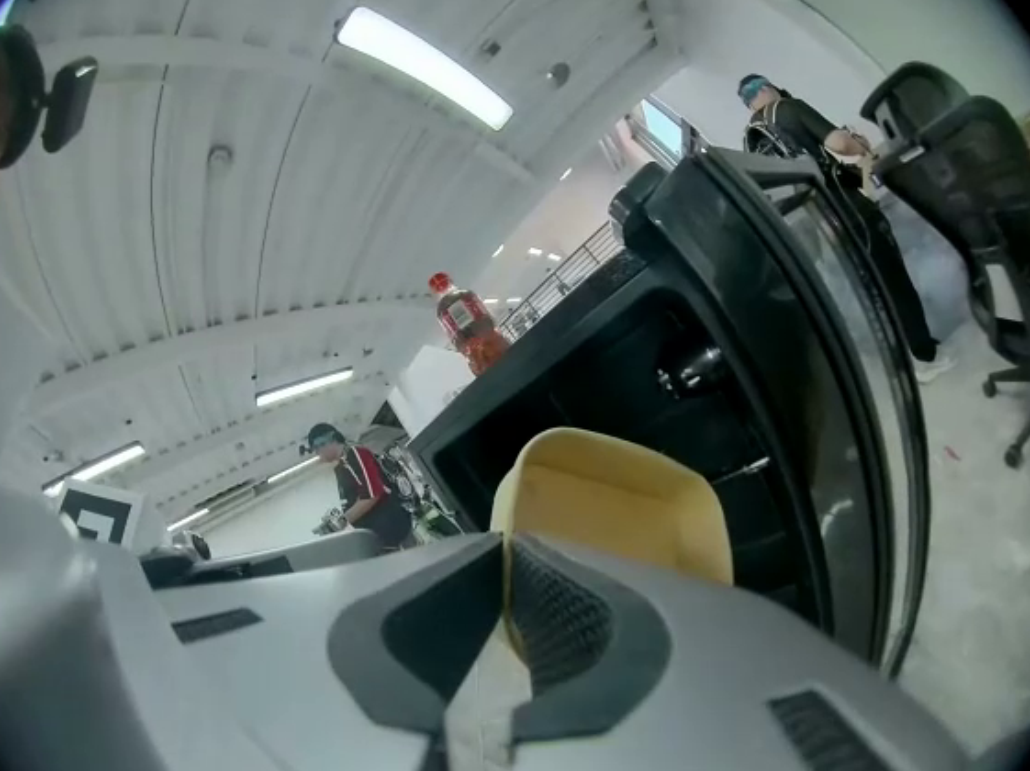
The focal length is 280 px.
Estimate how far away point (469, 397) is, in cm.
27.1
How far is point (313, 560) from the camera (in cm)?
10.8
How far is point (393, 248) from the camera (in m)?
2.217
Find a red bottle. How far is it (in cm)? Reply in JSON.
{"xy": [461, 312], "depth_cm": 32.5}
